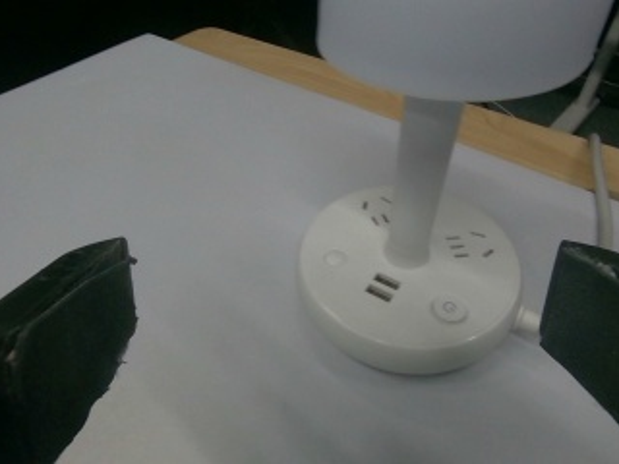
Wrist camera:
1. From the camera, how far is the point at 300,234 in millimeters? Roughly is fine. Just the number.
282
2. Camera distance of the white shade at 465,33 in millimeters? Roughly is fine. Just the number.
109
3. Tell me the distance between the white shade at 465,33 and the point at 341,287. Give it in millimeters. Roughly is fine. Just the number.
134
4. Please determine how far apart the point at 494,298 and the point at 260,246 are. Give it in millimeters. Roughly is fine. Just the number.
142
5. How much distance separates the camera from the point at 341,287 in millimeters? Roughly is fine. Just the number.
215
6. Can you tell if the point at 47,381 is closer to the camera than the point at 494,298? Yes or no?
yes
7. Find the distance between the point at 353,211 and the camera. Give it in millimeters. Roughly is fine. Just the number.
252
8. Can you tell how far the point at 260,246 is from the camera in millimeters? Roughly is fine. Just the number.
276
